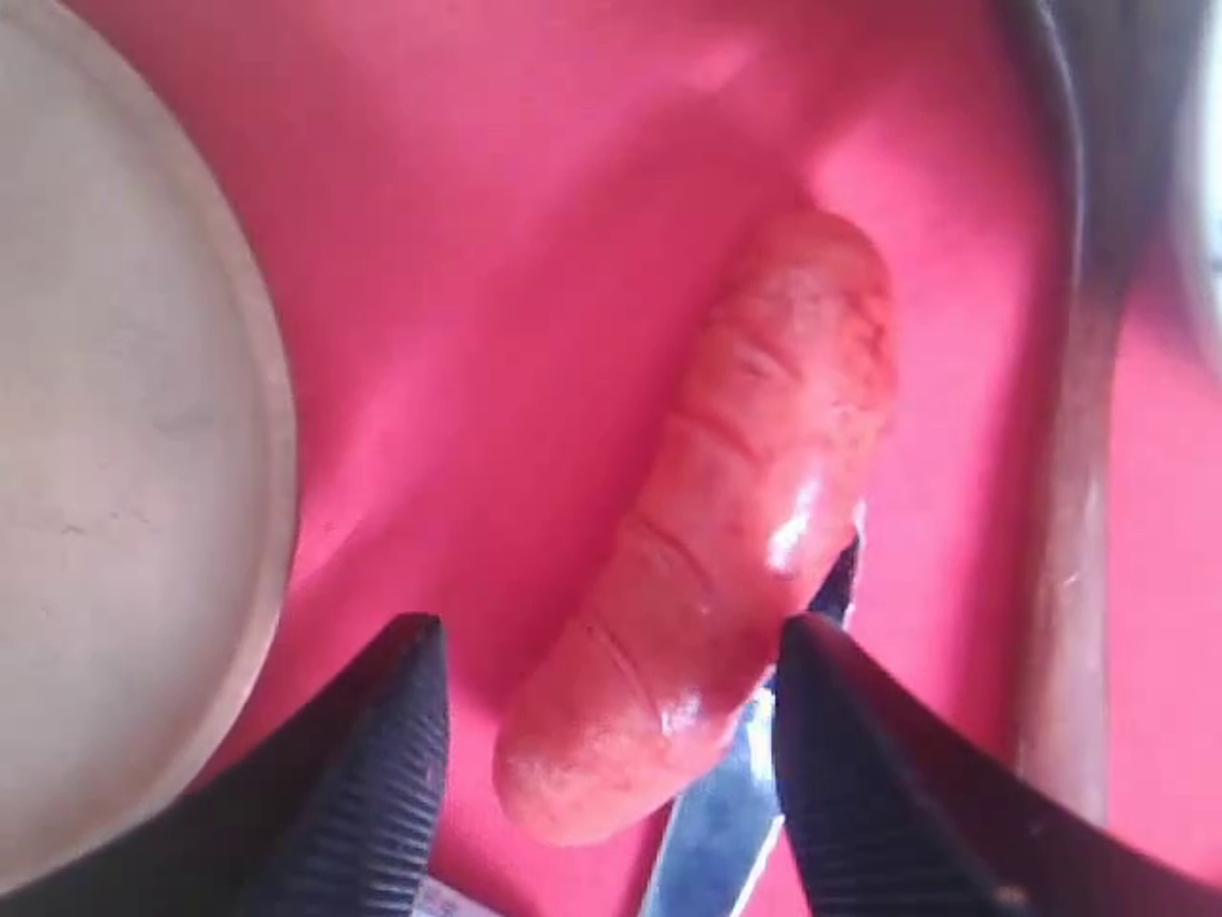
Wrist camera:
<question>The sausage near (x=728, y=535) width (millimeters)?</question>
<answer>Close to 27 millimeters.</answer>
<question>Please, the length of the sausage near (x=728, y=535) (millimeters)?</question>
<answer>Somewhere around 91 millimeters.</answer>
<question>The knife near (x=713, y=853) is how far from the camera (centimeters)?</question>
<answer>About 14.9 centimeters.</answer>
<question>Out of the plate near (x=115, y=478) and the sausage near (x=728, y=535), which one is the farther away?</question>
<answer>That would be the plate.</answer>
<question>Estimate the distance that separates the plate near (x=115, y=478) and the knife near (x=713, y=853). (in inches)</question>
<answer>About 4.3 inches apart.</answer>
